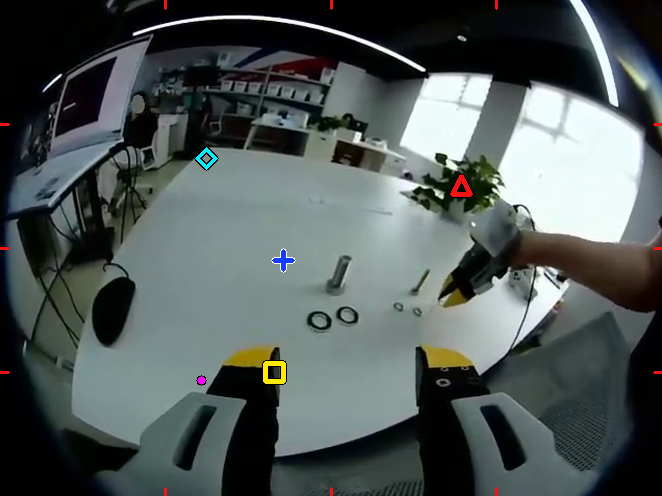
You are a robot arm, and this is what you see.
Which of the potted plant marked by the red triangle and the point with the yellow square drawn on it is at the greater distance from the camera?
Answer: potted plant marked by the red triangle
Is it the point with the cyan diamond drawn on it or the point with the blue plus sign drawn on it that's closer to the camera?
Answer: point with the blue plus sign drawn on it
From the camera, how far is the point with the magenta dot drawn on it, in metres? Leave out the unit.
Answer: 0.185
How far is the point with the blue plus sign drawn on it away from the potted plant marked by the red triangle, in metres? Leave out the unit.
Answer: 0.890
